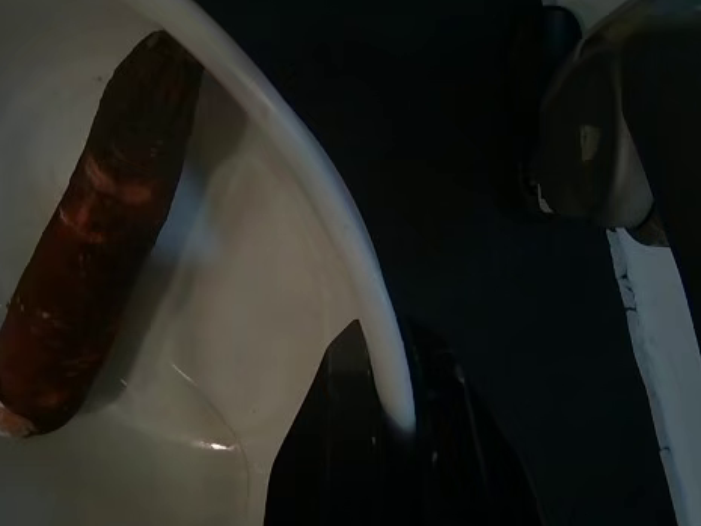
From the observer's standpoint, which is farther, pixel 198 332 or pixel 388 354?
pixel 198 332

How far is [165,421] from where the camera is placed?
0.153 meters

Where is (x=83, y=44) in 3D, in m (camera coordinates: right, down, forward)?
(-0.050, -0.041, 0.112)

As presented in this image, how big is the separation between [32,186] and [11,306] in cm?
2.9

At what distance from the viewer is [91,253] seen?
12.4 centimetres

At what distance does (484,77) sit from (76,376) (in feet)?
1.680

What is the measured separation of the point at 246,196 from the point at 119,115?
2.7 cm

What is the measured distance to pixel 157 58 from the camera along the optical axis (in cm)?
9.9

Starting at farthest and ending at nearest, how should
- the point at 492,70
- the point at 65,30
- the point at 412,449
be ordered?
the point at 492,70 > the point at 65,30 > the point at 412,449

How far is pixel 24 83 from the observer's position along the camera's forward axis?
12.7 cm

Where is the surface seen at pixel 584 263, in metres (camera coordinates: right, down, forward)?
(0.241, 0.000, 0.623)

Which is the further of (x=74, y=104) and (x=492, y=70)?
(x=492, y=70)

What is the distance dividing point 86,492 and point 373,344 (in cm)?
11.5

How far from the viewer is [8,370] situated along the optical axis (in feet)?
0.469

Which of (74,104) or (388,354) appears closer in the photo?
(388,354)

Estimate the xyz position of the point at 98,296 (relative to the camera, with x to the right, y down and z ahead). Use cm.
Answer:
(-5.5, 0.7, 13.1)

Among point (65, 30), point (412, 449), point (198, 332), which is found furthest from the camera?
point (198, 332)

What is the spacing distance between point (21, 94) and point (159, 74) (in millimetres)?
48

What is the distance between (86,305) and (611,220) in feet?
0.739

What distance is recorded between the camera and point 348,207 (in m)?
0.072

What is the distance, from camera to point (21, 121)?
5.28 inches

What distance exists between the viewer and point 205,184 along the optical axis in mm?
122

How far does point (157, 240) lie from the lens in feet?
0.446
